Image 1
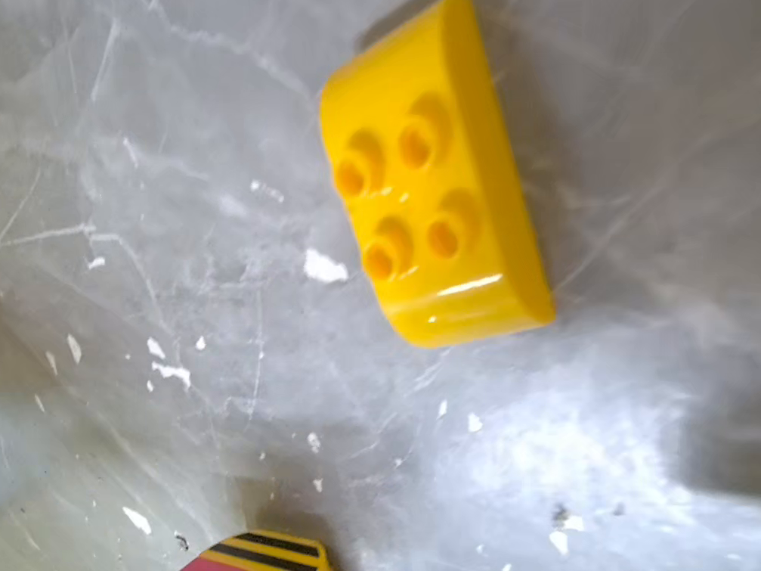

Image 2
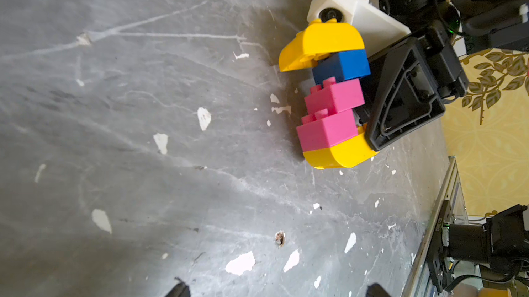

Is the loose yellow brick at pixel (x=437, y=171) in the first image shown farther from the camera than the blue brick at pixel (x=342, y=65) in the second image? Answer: no
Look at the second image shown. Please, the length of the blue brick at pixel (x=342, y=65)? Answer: 4.4 cm
